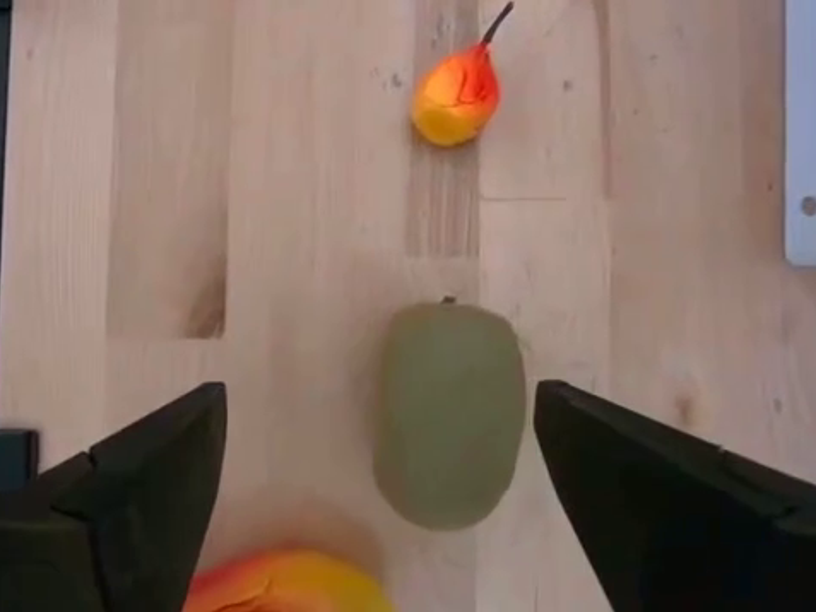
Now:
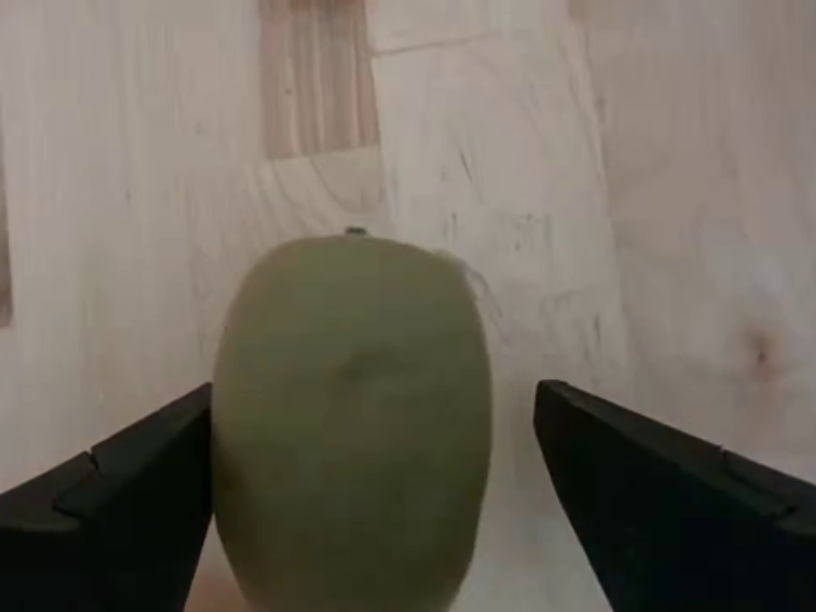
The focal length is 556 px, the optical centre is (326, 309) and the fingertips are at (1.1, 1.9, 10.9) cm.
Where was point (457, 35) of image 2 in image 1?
[534, 195]
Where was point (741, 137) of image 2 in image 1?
[691, 285]
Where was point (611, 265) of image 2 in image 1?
[606, 349]
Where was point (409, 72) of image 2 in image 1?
[502, 214]
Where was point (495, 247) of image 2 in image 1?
[540, 329]
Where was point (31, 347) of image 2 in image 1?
[235, 354]
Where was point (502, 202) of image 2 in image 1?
[548, 302]
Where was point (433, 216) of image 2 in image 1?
[506, 305]
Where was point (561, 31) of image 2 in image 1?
[597, 203]
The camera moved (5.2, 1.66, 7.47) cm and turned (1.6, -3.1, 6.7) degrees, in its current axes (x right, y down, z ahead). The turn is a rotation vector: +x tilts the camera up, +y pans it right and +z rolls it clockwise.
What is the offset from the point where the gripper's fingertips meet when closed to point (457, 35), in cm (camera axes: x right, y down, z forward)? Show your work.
In image 1: (534, 195)
Lens distortion: small
Without the rotation = (534, 195) rotated by (-1.6, 3.1, -6.7) degrees = (553, 183)
Shift in y = 183 - 35 = 148 px
Pixels from centre = 183 - 309 = -126 px
Depth = (focal length * move down - pixels from centre * move ahead) / shift = (556 * 1.66 - (-126) * 7.47) / 148 = (922.96 - (-941.22)) / 148 = 1864.18 / 148 = 12.6 cm
Right of the camera = (x - centre x) * depth / focal length = (457 - 326) * 12.6 / 556 = 3.0 cm
Down from the camera = (y - centre y) * depth / focal length = (35 - 309) * 12.6 / 556 = -6.2 cm
From the fingertips = (right, down, depth) - fingertips = (3.0, -6.2, 12.6) - (1.1, 1.9, 10.9) = (1.9, -8.1, 1.7) cm
If I closed now, would that point be between the fingertips? no
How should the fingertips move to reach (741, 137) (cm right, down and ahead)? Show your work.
In image 1: (691, 285)
Lens distortion: small
Without the rotation = (691, 285) rotated by (-1.6, 3.1, -6.7) degrees = (730, 254)
Shift in y = 254 - 137 = 117 px
Pixels from centre = 254 - 309 = -55 px
Depth = (focal length * move down - pixels from centre * move ahead) / shift = (556 * 1.66 - (-55) * 7.47) / 117 = (922.96 - (-410.85)) / 117 = 1333.81 / 117 = 11.4 cm
Right of the camera = (x - centre x) * depth / focal length = (741 - 326) * 11.4 / 556 = 8.5 cm
Down from the camera = (y - centre y) * depth / focal length = (137 - 309) * 11.4 / 556 = -3.5 cm
From the fingertips = (right, down, depth) - fingertips = (8.5, -3.5, 11.4) - (1.1, 1.9, 10.9) = (7.4, -5.4, 0.5) cm
If I closed now, would that point be between the fingertips? no
